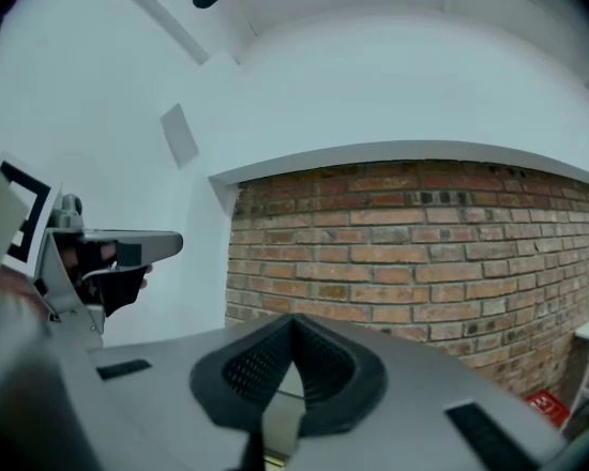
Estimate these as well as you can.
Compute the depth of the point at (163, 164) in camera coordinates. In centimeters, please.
51 cm
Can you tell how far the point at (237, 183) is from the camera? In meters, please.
0.69 m
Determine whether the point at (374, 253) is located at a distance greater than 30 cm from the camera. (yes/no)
Yes
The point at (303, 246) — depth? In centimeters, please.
54 cm
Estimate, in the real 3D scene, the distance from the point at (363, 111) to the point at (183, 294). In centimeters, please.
80 cm
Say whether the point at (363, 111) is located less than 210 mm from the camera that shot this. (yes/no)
No
